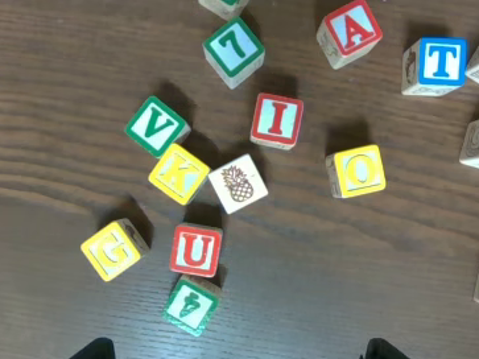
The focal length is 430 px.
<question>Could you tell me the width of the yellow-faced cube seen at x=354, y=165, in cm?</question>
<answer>3.4 centimetres</answer>
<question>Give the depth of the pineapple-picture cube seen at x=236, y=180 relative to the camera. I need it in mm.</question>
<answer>278 millimetres</answer>
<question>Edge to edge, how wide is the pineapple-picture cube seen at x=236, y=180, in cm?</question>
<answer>3.0 centimetres</answer>
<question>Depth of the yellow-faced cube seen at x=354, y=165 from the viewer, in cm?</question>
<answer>27.8 centimetres</answer>
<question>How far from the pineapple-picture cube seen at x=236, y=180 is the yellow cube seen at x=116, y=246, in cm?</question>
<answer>9.0 centimetres</answer>
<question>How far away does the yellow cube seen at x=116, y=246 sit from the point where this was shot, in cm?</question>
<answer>28.2 centimetres</answer>
